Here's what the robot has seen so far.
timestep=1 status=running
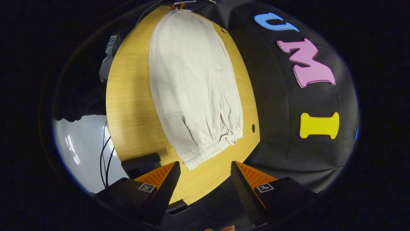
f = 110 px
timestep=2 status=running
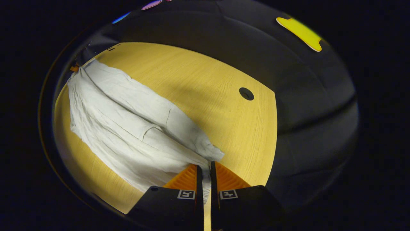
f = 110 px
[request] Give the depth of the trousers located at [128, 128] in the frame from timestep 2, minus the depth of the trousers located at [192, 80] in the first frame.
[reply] -10.8cm
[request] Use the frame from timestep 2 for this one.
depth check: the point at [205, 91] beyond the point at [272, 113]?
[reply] no
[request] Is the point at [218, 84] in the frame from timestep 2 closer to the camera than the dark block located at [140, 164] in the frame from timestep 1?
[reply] no
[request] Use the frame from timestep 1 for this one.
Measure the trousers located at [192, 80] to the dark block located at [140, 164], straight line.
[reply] 24.0cm
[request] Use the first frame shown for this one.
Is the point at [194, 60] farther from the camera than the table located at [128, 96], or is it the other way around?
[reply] the point at [194, 60]
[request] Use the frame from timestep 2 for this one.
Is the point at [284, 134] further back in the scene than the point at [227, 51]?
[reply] yes
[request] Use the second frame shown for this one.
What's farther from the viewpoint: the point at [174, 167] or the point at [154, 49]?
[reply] the point at [154, 49]
